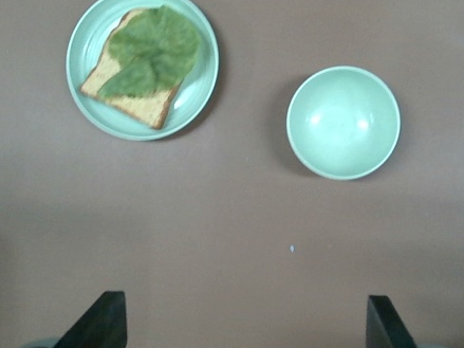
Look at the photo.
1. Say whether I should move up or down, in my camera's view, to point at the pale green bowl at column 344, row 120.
up
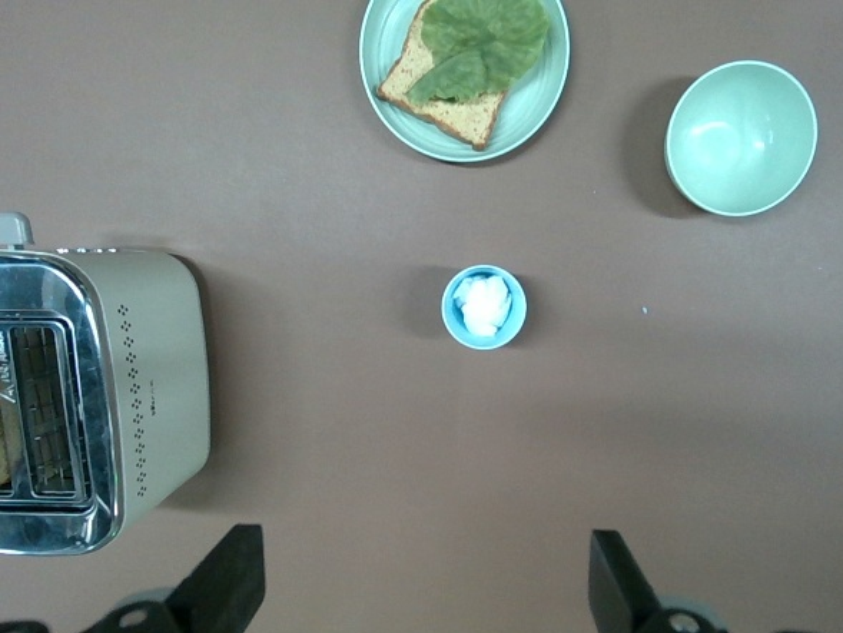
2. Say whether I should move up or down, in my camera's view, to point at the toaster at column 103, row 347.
up
